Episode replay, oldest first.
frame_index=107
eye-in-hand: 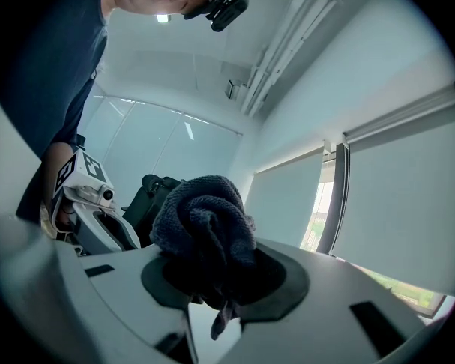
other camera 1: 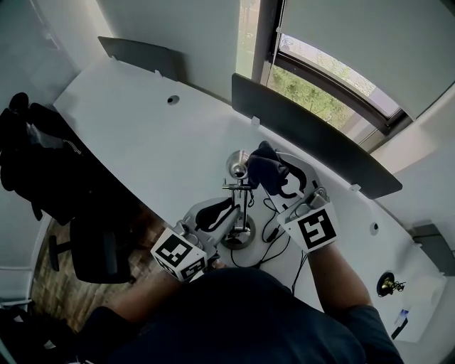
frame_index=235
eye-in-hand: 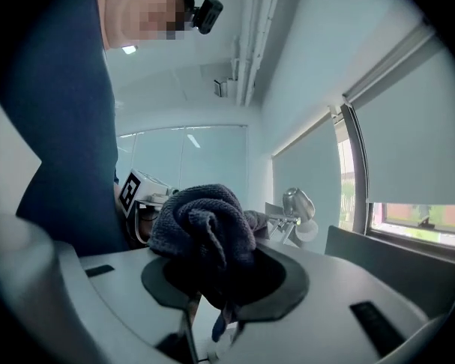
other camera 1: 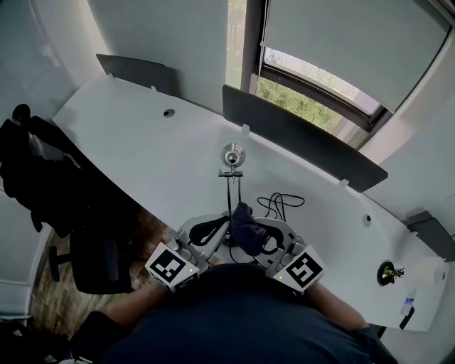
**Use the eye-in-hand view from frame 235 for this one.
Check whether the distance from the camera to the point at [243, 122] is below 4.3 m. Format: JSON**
{"result": true}

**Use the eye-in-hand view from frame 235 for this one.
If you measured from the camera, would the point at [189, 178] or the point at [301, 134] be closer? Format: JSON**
{"result": "point at [301, 134]"}

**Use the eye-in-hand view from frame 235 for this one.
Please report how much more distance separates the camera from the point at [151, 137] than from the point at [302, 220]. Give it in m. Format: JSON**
{"result_m": 1.72}

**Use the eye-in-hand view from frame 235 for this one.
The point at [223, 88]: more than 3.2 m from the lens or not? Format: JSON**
{"result": false}

